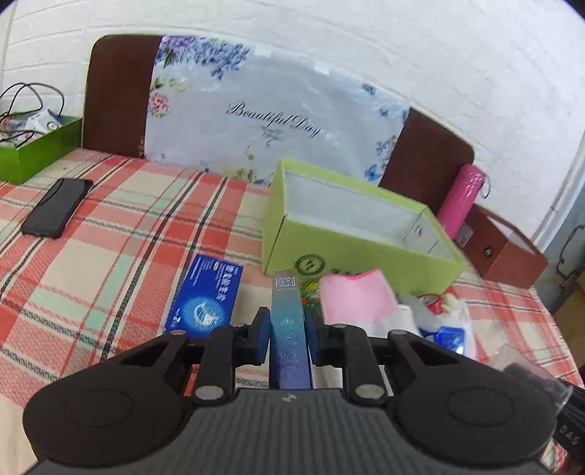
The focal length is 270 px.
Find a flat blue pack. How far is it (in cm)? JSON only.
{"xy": [205, 296], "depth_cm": 25.4}
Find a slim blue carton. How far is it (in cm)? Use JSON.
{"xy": [288, 329], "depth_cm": 12.5}
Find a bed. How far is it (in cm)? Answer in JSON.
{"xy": [110, 234], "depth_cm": 29.1}
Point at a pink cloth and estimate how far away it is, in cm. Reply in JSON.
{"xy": [357, 296], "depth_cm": 25.3}
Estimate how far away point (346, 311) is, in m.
0.240
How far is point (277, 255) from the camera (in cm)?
30.3
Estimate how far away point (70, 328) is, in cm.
18.6
